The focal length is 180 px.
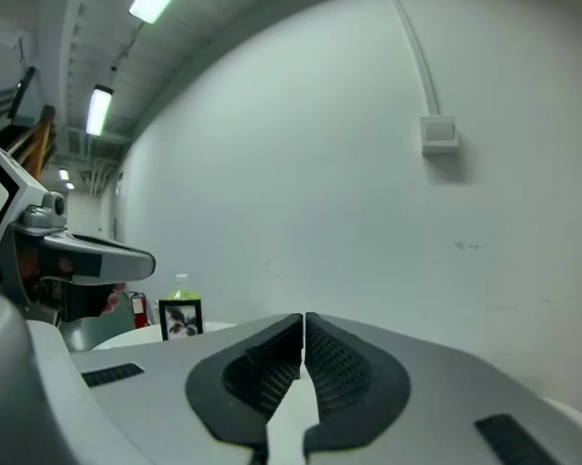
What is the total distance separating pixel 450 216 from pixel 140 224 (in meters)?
2.303

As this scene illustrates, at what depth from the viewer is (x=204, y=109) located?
0.955 meters

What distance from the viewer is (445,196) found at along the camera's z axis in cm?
35.3

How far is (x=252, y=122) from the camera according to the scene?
0.709 meters

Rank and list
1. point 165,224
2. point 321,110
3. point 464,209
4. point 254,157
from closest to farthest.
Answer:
point 464,209
point 321,110
point 254,157
point 165,224

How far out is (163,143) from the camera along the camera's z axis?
1327mm

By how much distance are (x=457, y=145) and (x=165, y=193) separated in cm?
158.8

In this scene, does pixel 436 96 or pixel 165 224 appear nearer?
pixel 436 96

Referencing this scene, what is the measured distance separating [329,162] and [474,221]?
424mm

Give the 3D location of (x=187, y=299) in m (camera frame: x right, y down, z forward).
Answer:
(-0.281, 0.181, 0.452)

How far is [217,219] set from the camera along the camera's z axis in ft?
2.686

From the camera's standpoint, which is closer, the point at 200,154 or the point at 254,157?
the point at 254,157

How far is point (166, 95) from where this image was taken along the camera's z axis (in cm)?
147.6

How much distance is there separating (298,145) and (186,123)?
3.379 feet

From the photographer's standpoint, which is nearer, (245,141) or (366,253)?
(366,253)

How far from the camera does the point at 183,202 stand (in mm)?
1018

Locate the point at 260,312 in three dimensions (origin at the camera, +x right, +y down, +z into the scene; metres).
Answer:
(-0.118, 0.307, 0.672)

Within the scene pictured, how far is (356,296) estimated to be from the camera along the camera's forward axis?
47.8 centimetres

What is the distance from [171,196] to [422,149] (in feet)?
4.515

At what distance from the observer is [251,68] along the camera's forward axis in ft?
2.429

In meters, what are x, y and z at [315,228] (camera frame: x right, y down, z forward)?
(0.073, -0.012, 0.550)

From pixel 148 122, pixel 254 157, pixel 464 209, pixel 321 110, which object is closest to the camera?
pixel 464 209

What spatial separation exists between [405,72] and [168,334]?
101.2 centimetres
